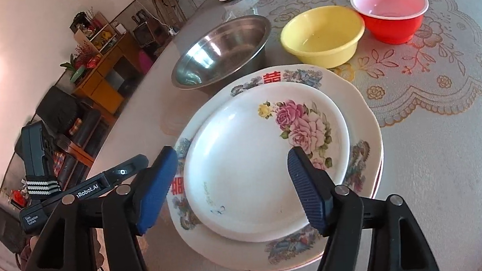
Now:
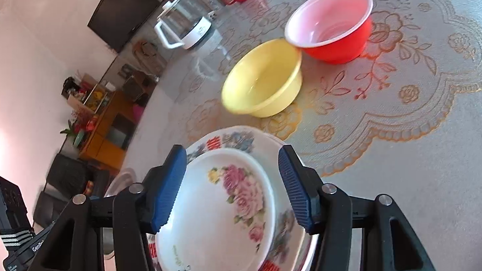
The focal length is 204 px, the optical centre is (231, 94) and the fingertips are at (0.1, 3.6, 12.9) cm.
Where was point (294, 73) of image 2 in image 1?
[359, 35]
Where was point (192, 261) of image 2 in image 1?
[228, 201]
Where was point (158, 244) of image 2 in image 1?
[185, 178]
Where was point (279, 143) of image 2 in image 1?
[350, 84]
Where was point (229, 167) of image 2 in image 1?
[286, 102]
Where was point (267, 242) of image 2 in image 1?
[341, 171]
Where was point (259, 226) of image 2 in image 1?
[319, 162]
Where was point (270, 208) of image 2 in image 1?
[345, 139]
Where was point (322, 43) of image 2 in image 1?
[387, 18]
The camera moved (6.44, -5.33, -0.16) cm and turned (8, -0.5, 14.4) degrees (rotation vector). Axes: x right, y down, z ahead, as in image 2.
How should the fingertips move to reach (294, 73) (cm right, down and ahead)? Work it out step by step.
In image 1: (359, 35)
Lens distortion: too large to triangulate
Estimated depth: about 19.9 cm
Right of the camera: about 6.4 cm
Down from the camera: about -2.2 cm
From the fingertips = (right, down, depth) - fingertips = (6.4, -2.2, 19.9) - (0.1, 3.6, 12.9) = (6.3, -5.8, 7.0) cm
Is that point where the fingertips would close? no
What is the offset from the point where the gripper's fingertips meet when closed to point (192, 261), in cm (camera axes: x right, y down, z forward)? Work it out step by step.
In image 1: (228, 201)
Lens distortion: too large to triangulate
Estimated depth: about 15.3 cm
Right of the camera: about -4.0 cm
Down from the camera: about 17.1 cm
From the fingertips = (right, down, depth) - fingertips = (-4.0, 17.1, 15.3) - (0.1, 3.6, 12.9) = (-4.1, 13.5, 2.4) cm
Is that point where the fingertips would close? no
